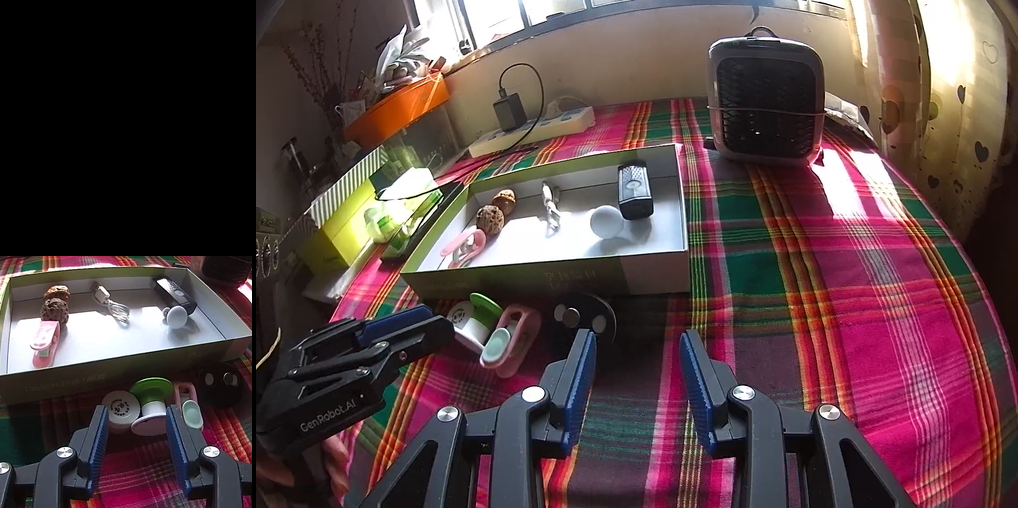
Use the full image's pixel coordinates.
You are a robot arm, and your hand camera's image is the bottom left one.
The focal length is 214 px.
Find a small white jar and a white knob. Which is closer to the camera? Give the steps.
Small white jar: at (120, 411), depth ≈ 14.1 cm
White knob: at (177, 319), depth ≈ 22.9 cm
Compare the depths: 14.1 < 22.9
Closer to the camera: small white jar
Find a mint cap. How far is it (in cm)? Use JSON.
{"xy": [191, 409], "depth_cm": 14.8}
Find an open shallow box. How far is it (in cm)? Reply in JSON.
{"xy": [102, 381], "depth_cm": 16.1}
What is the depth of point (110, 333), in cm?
21.7
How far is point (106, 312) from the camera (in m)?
0.24
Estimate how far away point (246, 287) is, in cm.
40.2
